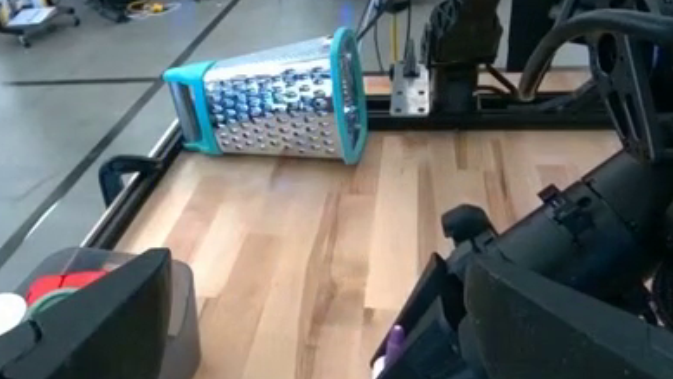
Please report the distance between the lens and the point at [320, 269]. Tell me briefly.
Around 54.3cm.
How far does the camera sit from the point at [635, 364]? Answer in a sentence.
It's about 6.9cm away.
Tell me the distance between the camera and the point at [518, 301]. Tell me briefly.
Approximately 9.2cm.
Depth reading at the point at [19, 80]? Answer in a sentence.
It's about 331.1cm away.
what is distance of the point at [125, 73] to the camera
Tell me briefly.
Estimated at 328.1cm.
